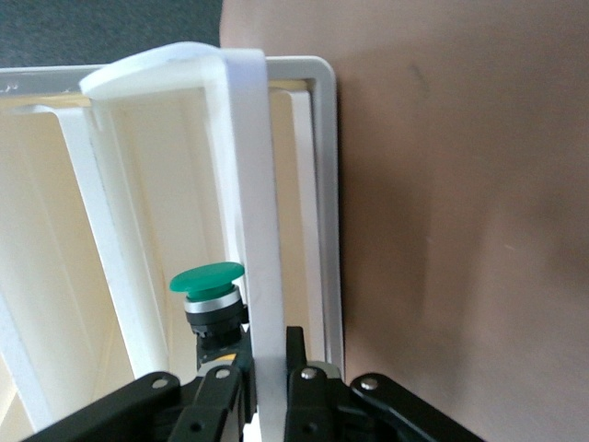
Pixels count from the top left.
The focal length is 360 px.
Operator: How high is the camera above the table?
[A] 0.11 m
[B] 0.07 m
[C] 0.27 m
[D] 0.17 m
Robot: [A]
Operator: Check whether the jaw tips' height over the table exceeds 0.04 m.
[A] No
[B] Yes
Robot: [B]
